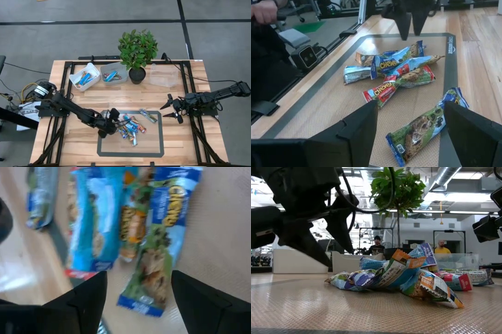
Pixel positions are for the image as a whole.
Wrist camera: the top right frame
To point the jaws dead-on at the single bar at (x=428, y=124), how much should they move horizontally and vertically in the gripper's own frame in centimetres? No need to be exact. right by 3cm; down by 7cm
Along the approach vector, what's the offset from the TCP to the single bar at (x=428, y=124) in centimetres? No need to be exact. 7cm
